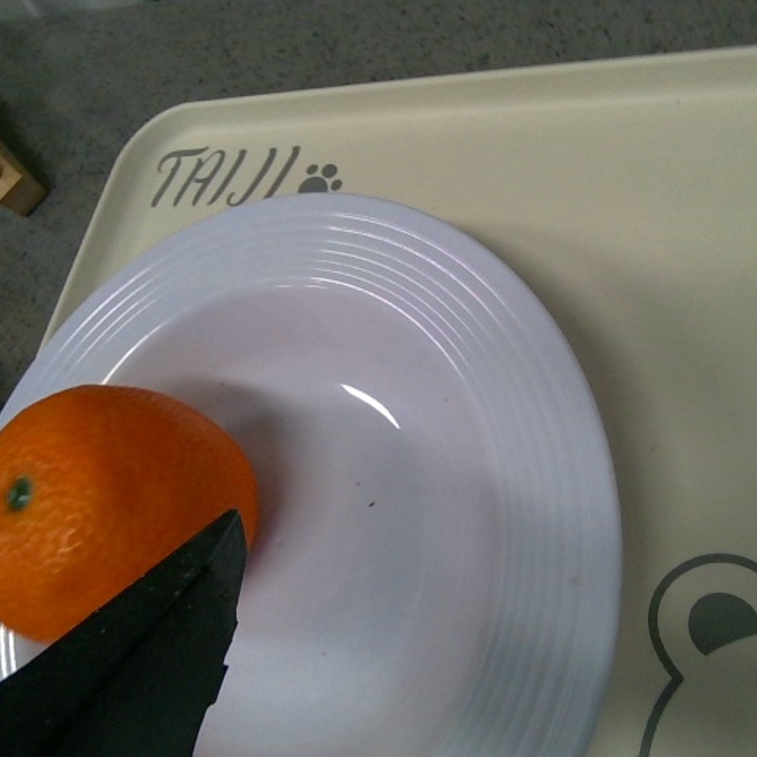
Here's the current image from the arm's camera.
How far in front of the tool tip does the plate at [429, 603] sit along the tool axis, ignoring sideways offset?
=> Roughly 1.5 in
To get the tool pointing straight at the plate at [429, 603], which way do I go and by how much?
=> Left 0.4 in, down 2.4 in
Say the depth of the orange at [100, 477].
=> Roughly 5.8 in
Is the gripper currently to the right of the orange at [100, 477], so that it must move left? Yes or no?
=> Yes
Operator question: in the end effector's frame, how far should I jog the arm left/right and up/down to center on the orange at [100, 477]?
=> Left 3.5 in, down 0.9 in
